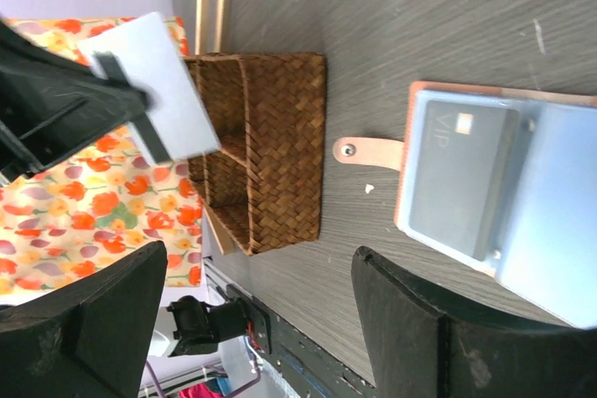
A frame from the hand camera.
Ignoring the half of the frame that the VIP card @ (459, 177) is in, which half remains to look at, left or right?
left
To keep clear of the VIP card @ (459, 177), should the operator jog the gripper to the right or left, as seen in the camera image?
left
If you covered the half of the photo that doesn't show the part of the holder @ (551, 209), which half would stay visible, right or left?
right
